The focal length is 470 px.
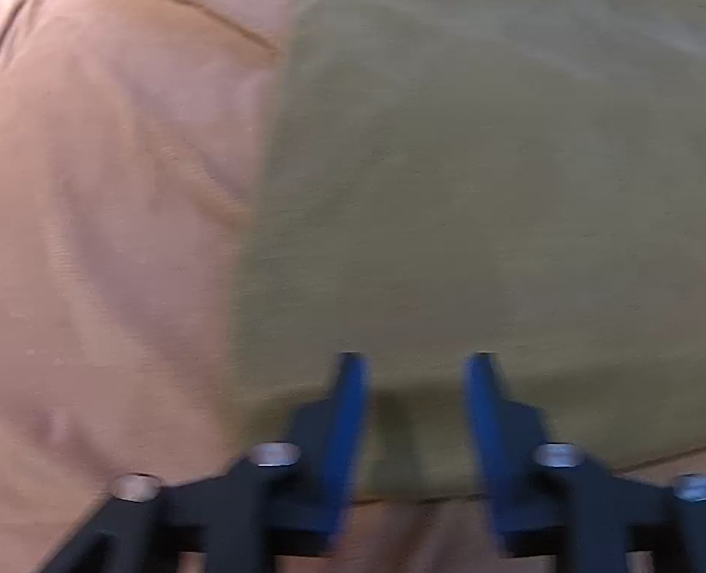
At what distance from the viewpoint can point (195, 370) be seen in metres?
0.173

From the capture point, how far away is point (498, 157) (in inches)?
7.61

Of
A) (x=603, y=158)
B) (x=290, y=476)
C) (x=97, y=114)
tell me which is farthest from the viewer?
(x=97, y=114)

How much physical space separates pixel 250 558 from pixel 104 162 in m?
0.218

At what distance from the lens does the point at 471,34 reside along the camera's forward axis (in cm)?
22.5

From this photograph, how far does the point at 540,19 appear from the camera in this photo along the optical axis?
0.757 ft

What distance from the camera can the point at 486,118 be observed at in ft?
0.661

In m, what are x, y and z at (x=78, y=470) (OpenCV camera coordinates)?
(-0.118, 0.080, 0.161)

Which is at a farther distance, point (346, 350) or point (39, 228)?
point (39, 228)

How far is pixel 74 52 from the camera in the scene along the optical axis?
25.5 cm

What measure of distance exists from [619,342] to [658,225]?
0.064 metres

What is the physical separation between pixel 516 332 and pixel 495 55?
0.500ft

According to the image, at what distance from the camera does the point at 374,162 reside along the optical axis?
0.639 ft

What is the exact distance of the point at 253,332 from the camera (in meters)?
0.174

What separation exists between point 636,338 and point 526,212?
2.80 inches

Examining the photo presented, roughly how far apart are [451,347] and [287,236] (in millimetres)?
78

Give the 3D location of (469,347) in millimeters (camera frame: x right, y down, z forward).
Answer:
(42, 23, 164)

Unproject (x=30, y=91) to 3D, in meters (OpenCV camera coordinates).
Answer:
(-0.230, -0.125, 0.244)

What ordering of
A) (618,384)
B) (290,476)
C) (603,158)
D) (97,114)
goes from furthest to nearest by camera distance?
1. (97,114)
2. (603,158)
3. (618,384)
4. (290,476)

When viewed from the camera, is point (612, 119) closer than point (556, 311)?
No

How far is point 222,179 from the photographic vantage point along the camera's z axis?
20.4 cm

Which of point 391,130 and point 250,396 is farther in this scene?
point 391,130

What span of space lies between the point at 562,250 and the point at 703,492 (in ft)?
0.430
